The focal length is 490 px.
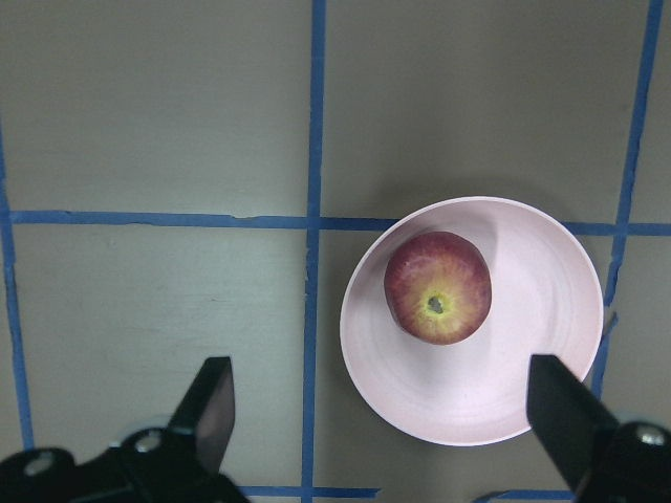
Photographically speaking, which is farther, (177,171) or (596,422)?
(177,171)

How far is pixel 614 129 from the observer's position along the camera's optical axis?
366 millimetres

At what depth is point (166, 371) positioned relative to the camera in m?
0.406

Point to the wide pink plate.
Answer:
(520, 387)

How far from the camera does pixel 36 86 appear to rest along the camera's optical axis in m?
0.358

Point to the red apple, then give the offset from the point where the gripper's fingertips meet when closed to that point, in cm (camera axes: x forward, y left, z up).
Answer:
[438,289], offset (15.9, -5.0, 1.3)

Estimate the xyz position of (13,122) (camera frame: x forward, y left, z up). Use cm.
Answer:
(36.3, 24.7, 9.5)

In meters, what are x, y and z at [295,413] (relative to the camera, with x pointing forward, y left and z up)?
(0.414, 0.041, -0.138)

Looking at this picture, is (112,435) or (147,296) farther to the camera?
(112,435)

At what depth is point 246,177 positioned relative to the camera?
373mm

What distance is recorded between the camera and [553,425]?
0.416 ft

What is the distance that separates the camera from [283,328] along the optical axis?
398mm

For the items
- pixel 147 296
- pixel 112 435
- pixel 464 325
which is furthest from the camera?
pixel 112 435

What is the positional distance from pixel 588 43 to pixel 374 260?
8.67 inches

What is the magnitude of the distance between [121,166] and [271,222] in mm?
120

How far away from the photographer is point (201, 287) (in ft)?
1.282

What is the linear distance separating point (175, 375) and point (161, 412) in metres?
0.036

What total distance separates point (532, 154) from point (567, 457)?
0.293 meters

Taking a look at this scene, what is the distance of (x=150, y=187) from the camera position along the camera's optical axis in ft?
1.227
